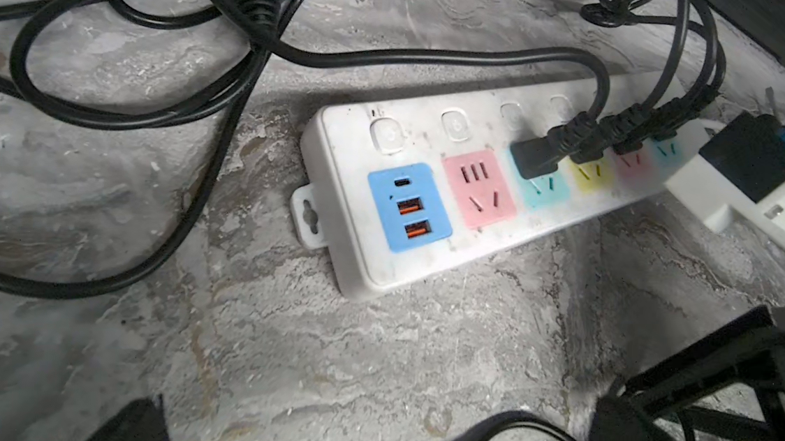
> The white power strip at pixel column 417, row 199: left or right of the hand?
Confirmed: right.
> Estimate the camera's range to the white power strip at pixel column 417, row 199.
Roughly 20.7 cm from the viewpoint.
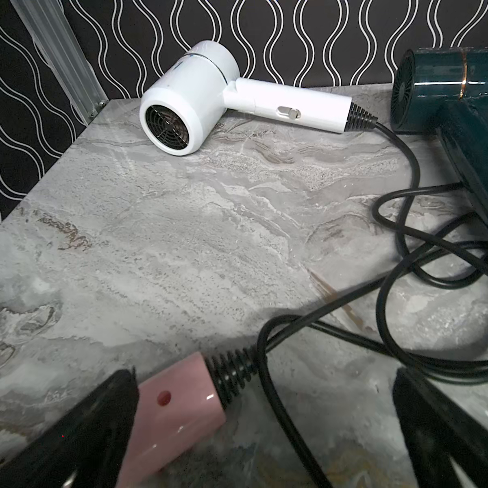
> The dark green blow dryer: left or right of the hand?
Confirmed: right.
> Estimate the camera's range to the dark green blow dryer.
Roughly 22.5 cm from the viewpoint.
